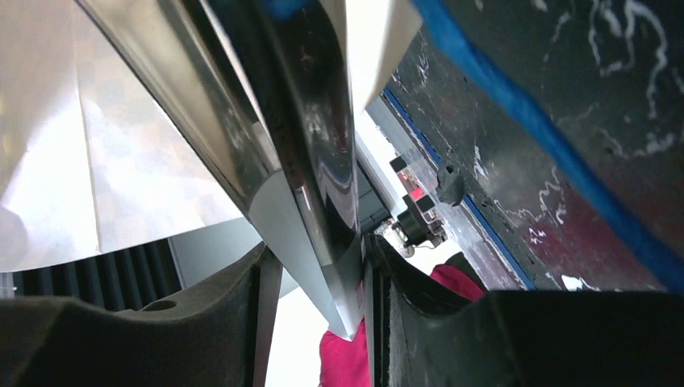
Input: Verify: point [256, 192] has smaller depth from the camera than point [282, 339].
Output: yes
Input: Which sits closer to the camera, the long glossy white strip at [307, 177] or point [135, 283], in this frame?
Output: the long glossy white strip at [307, 177]
Input: how much behind point [448, 143] is point [41, 276]
Output: 200.2 centimeters
Input: depth of point [651, 279]
Output: 8.3 centimeters
Input: At what distance from the camera does point [639, 202] appear?
Output: 7.0 centimeters
